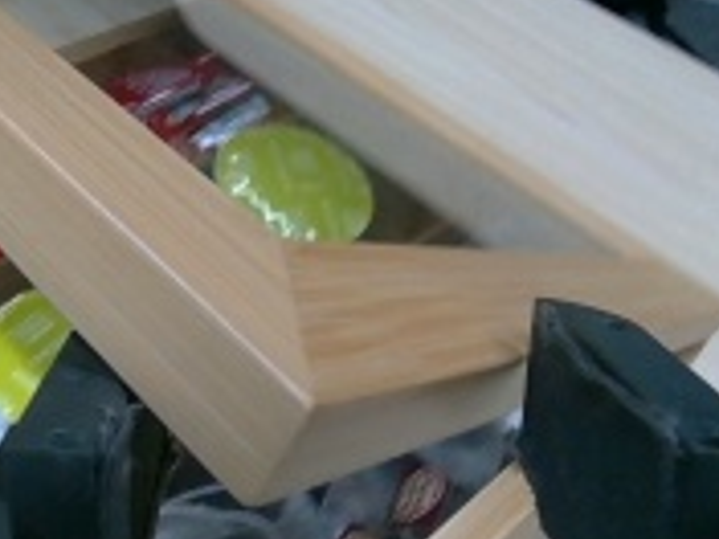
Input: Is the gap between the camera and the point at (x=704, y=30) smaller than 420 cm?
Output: yes
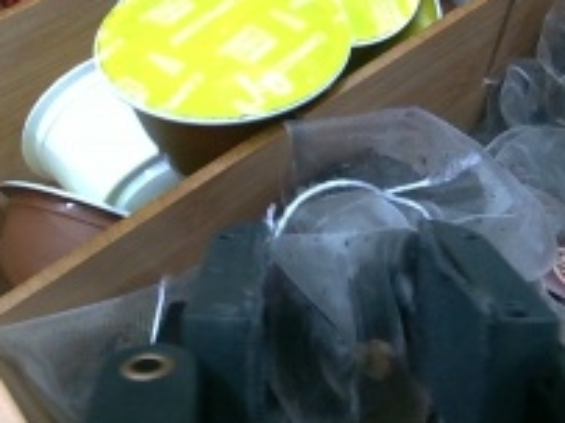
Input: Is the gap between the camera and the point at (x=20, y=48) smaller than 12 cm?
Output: no
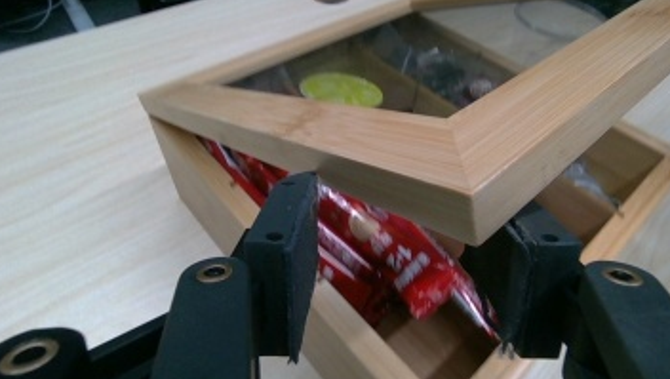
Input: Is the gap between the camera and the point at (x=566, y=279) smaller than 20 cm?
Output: yes
